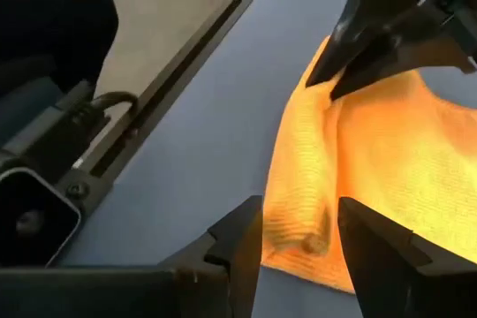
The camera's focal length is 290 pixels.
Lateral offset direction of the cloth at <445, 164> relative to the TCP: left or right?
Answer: right
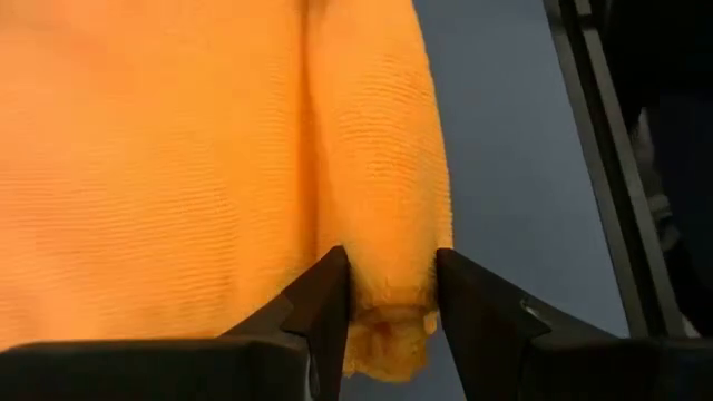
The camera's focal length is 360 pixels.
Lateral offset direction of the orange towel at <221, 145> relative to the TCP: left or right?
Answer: left
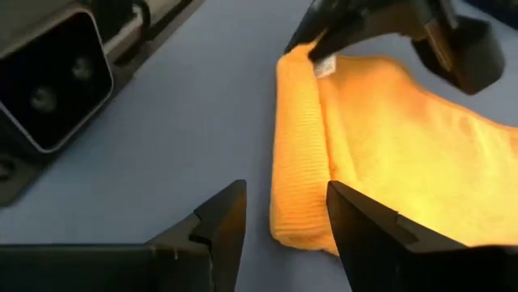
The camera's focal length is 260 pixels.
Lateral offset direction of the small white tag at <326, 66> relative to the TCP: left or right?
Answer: right
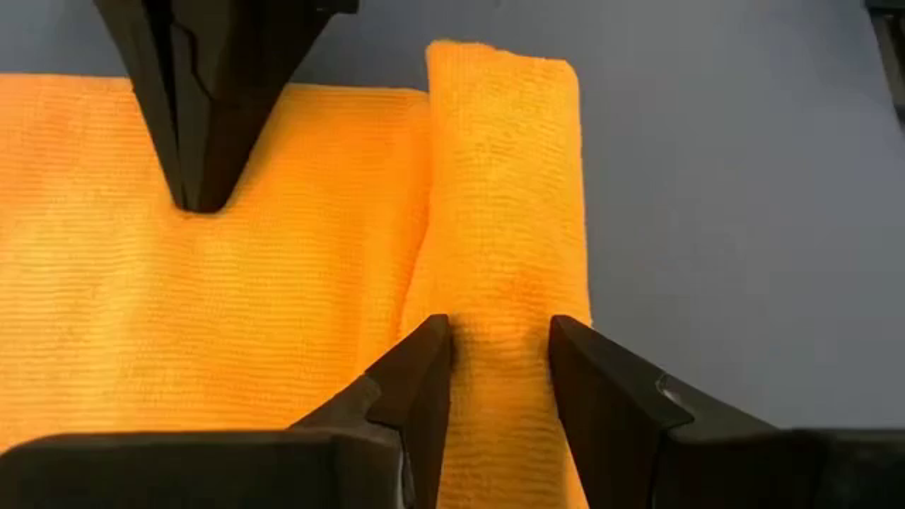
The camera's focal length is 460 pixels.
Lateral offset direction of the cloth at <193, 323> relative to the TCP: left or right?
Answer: left
